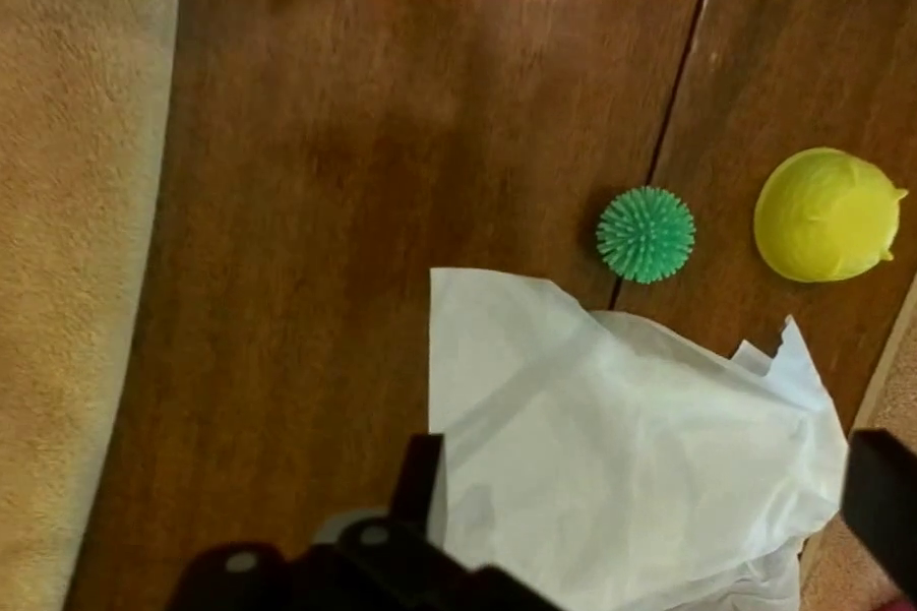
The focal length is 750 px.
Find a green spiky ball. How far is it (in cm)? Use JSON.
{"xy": [646, 235], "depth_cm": 29.6}
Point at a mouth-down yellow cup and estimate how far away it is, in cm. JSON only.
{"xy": [826, 219], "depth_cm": 30.4}
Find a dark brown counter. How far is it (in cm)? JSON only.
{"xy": [291, 294], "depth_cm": 30.6}
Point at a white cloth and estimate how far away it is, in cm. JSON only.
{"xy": [626, 456], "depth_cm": 34.2}
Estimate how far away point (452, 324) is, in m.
0.320
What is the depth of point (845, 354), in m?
0.358
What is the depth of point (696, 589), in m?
0.352
